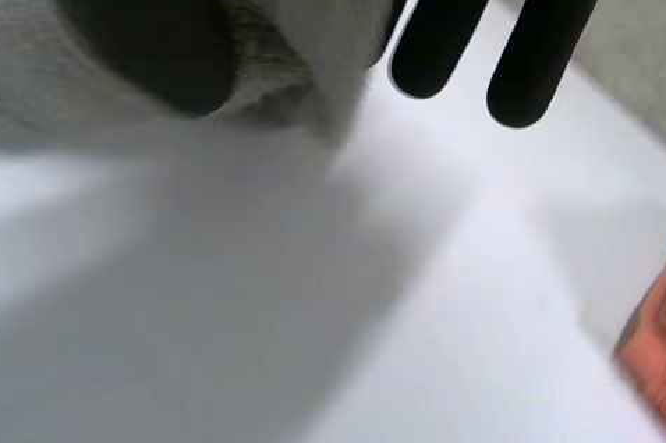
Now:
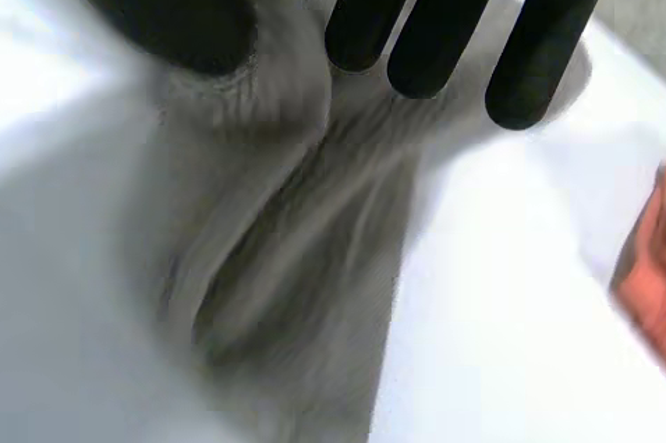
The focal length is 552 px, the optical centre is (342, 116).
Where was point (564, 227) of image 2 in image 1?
[569, 290]
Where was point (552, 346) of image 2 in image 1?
[549, 400]
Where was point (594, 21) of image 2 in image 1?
[613, 101]
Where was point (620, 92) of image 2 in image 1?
[636, 169]
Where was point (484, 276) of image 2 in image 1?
[484, 327]
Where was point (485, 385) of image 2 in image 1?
[479, 427]
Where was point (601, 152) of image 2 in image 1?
[611, 224]
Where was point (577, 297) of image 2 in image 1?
[578, 357]
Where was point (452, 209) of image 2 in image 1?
[456, 262]
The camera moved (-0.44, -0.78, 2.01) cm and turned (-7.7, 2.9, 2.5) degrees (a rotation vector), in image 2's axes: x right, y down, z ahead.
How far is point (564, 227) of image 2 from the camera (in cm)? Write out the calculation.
Match in image 1: (569, 290)
Lens distortion: small
Corrected for the turn = (569, 290) rotated by (7.7, -2.9, -2.5) degrees = (536, 200)
Disparity in x = 536 − 564 = -28 px
Pixels from centre = 536 − 342 = 194 px
Depth = (focal length × move right − pixels from centre × move ahead) / disparity = (552 × (-0.44) − 194 × 2.01) / (-28) = (-242.88 − 389.94) / (-28) = -632.82 / (-28) = 22.6 cm
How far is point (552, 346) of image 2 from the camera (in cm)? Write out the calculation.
Match in image 1: (549, 400)
Lens distortion: small
Corrected for the turn = (549, 400) rotated by (7.7, -2.9, -2.5) degrees = (517, 300)
Disparity in y = 300 − 346 = -46 px
Pixels from centre = 300 − 116 = 184 px
Depth = (focal length × move down − pixels from centre × move ahead) / disparity = (552 × (-0.78) − 184 × 2.01) / (-46) = (-430.56 − 369.84) / (-46) = -800.4 / (-46) = 17.4 cm
